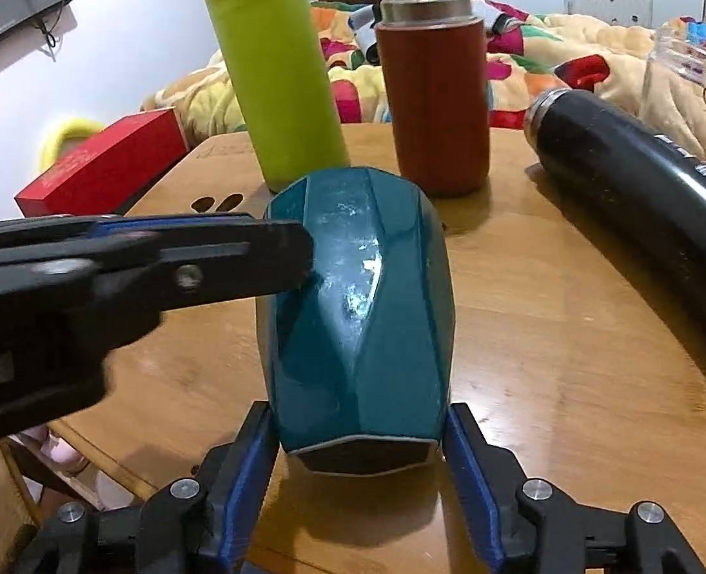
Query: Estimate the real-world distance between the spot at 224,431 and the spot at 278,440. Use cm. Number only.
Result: 6.4
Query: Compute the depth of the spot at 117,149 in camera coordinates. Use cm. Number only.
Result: 49.7
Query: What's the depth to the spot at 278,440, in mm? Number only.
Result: 108
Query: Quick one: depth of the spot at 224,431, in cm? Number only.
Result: 15.8
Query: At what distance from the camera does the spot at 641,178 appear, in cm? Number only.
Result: 15.3
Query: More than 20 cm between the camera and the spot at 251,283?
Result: No
